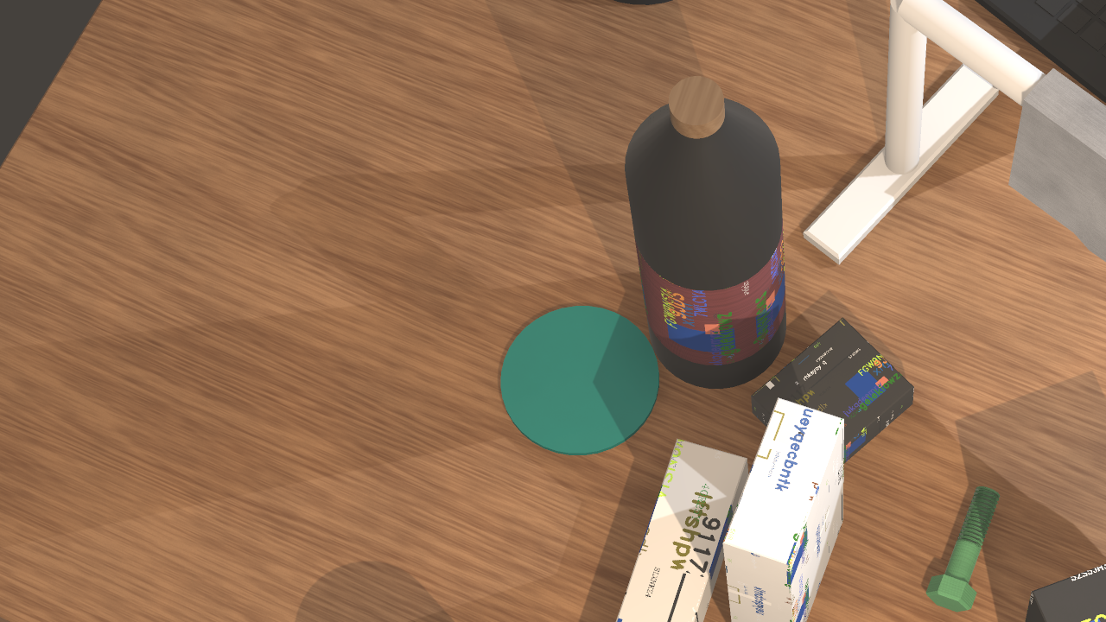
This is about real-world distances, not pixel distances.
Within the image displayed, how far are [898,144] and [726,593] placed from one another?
30.4cm

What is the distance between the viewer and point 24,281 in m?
1.885

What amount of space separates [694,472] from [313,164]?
1.147 feet

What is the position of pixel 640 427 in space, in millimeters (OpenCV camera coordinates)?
(55, 73, 1805)

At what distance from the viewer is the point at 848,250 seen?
6.009 feet

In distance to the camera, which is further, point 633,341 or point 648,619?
point 633,341

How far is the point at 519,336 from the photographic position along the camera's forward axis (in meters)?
1.834

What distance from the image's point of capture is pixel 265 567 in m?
1.791

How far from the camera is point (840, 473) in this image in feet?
5.492

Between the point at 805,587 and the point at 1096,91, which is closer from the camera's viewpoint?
the point at 805,587

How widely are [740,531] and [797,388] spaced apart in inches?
8.14

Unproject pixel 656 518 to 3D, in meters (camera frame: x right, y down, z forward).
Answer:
(0.063, 0.126, 1.738)

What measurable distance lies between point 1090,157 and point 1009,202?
0.776 ft

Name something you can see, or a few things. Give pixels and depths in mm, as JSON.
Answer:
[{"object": "box", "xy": [841, 385], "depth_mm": 1772}, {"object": "coaster", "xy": [580, 380], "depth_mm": 1818}]

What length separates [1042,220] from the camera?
6.027 feet

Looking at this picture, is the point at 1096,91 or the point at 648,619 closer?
the point at 648,619

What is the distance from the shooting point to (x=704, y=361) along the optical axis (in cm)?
177.1

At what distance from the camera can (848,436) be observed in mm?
1758
